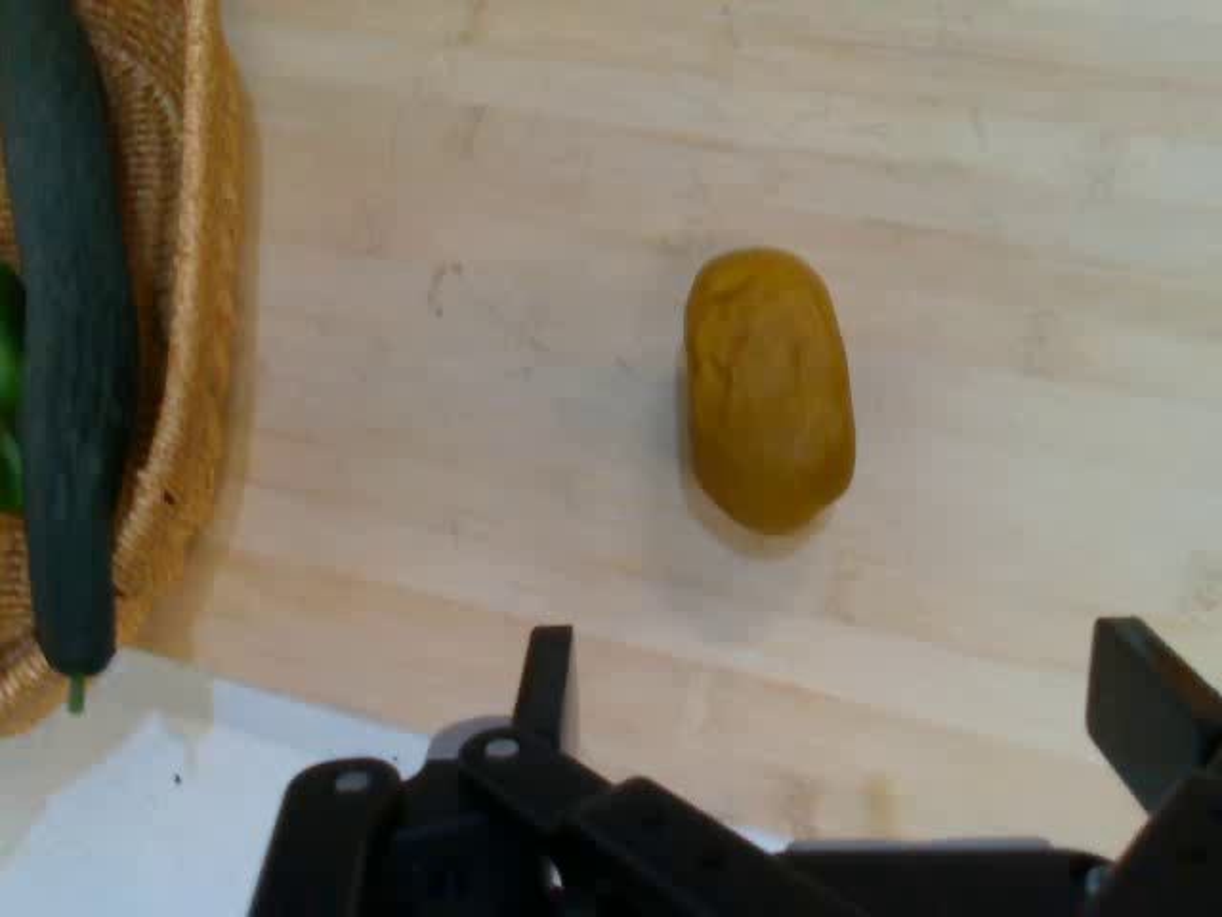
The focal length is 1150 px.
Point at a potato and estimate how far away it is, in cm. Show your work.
Pixel: (768, 390)
Edge pixels: (759, 248), (776, 534)
Size in the image = √((776 − 759)² + (534 − 248)²) = 287 px
True size ≈ 9.3 cm
Depth = focal length × true size / size in the image = 1150 × 9.3 / 287 = 37.3 cm
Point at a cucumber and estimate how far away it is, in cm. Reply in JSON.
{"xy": [75, 344], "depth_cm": 38.8}
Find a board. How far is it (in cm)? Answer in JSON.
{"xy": [478, 249], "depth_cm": 45.8}
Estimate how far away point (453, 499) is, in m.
0.43
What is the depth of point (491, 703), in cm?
40.6
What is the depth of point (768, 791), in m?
0.38
